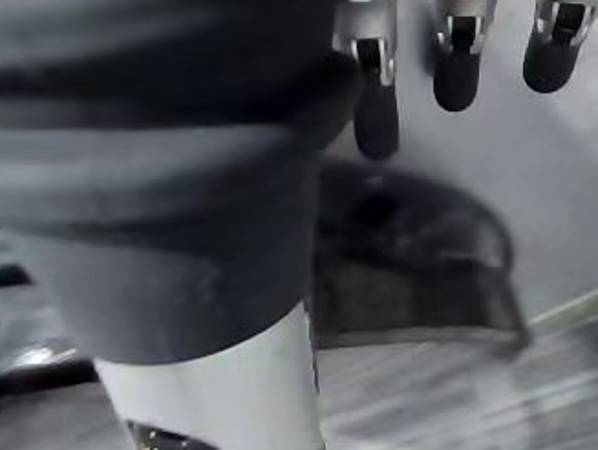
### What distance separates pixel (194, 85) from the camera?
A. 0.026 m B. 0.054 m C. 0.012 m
B.

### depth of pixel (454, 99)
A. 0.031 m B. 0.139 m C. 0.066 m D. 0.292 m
B.

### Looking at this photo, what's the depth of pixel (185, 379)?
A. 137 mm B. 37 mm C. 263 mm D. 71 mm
D.

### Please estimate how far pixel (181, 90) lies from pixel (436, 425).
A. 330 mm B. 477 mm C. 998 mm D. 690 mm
D.

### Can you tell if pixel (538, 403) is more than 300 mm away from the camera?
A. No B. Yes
B.

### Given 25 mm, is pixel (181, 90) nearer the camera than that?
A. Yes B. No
B.

